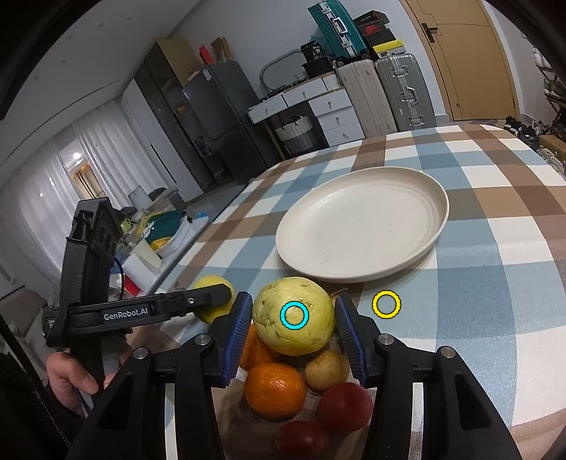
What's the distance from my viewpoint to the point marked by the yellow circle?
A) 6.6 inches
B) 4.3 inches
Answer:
A
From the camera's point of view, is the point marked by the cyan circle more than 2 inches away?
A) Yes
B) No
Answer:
A
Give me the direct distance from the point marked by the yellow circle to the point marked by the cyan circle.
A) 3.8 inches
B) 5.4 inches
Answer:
A
